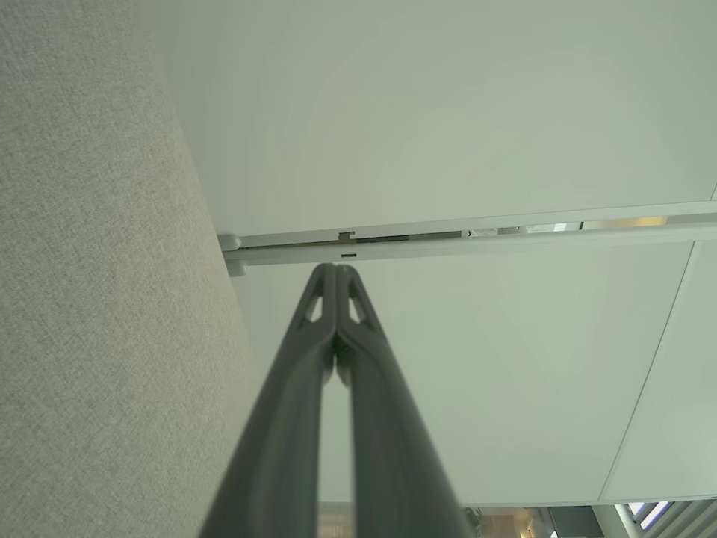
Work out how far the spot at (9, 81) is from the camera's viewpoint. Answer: about 155mm
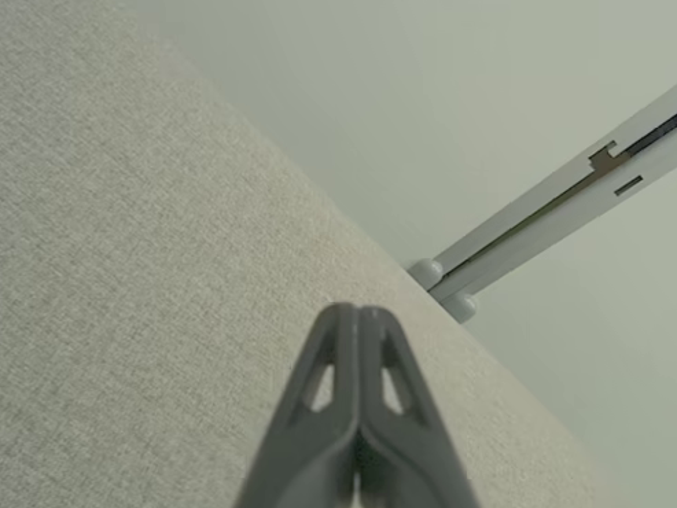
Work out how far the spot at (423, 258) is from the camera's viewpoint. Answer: about 885mm
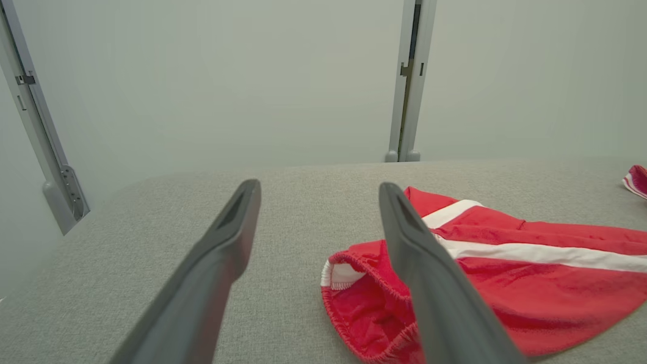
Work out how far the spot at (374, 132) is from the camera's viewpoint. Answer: about 907mm
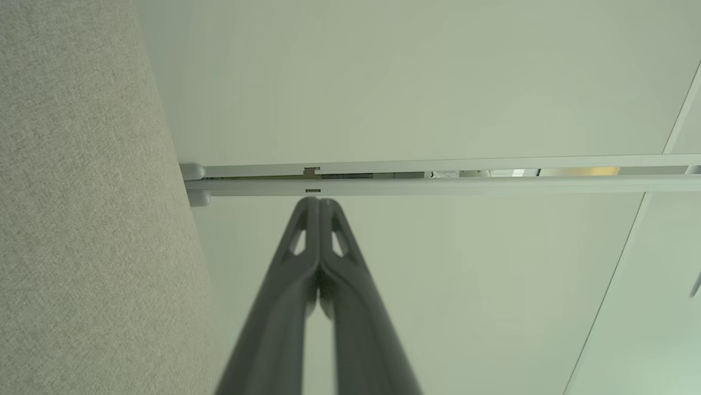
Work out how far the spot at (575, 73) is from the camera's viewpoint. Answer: about 700mm
